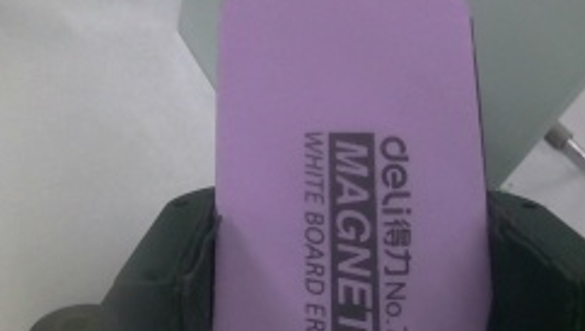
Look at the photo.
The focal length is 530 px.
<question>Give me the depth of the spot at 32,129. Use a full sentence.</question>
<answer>The spot at 32,129 sits 10.7 inches from the camera.</answer>
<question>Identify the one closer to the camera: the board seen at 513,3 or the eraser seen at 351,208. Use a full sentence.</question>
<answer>Between the eraser seen at 351,208 and the board seen at 513,3, the nearer to the camera turns out to be the eraser.</answer>
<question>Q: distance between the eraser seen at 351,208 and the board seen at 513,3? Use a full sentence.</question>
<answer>The eraser seen at 351,208 and the board seen at 513,3 are 3.7 inches apart.</answer>
